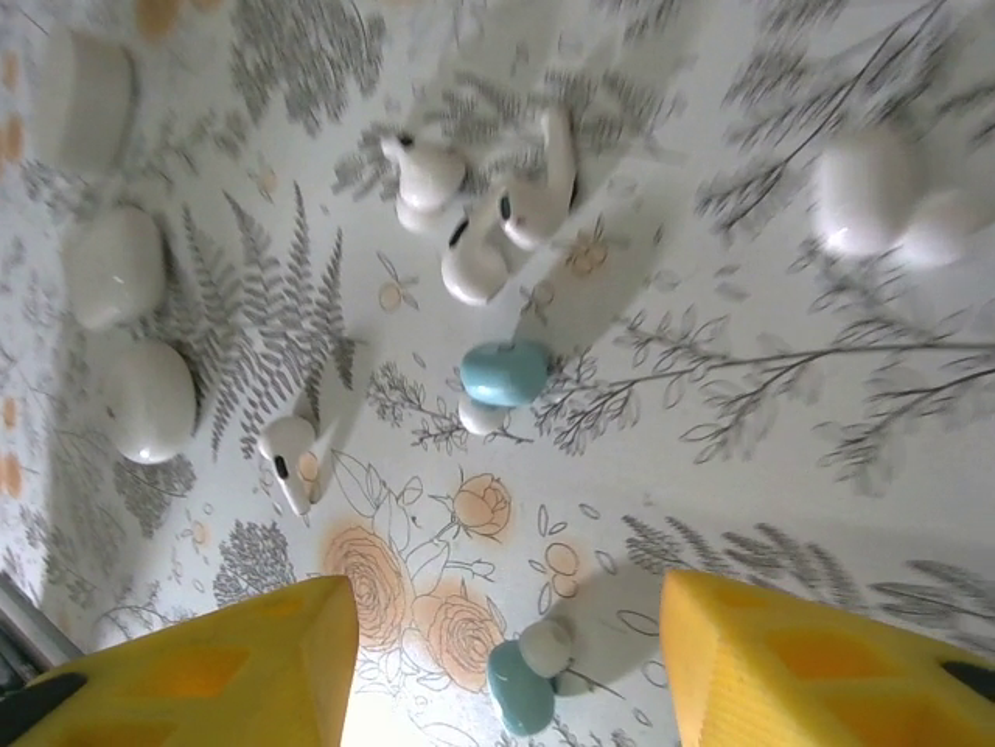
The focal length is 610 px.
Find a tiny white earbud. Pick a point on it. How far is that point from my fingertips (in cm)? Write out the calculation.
Where the fingertips would meet: at (509, 604), depth ≈ 9.3 cm
Tiny white earbud: at (544, 645), depth ≈ 14.7 cm
Ahead = object depth - fingertip depth = 14.7 - 9.3 = 5.4 cm
Right of the fingertips ≈ 0.9 cm
Down from the fingertips ≈ 3.0 cm
Distance = √(ahead² + right² + down²) = √(5.4² + 0.9² + 3.0²) = 6.2 cm
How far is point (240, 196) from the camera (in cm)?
22.0
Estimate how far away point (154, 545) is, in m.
0.270
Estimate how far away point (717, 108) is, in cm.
12.2
